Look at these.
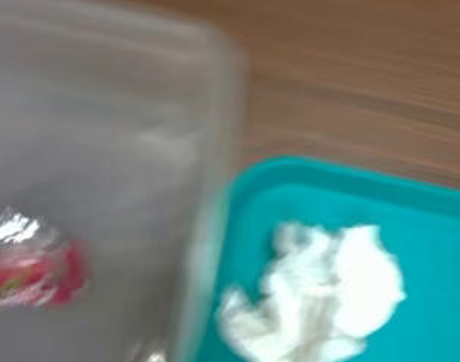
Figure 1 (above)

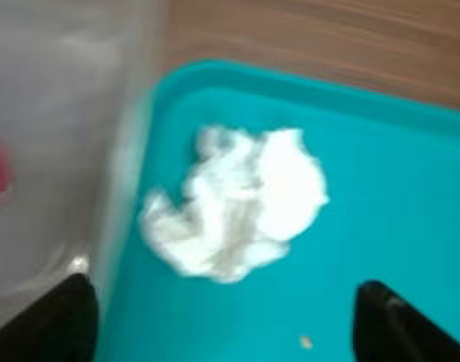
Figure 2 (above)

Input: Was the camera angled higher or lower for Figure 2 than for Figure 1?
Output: Lower.
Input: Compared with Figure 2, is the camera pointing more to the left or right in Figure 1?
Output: Left.
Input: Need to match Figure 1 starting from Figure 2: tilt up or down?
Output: Up.
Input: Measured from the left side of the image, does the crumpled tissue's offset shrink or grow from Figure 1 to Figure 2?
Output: Shrink.
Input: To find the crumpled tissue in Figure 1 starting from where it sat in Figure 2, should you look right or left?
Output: Right.
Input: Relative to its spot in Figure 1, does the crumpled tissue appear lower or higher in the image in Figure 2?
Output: Higher.
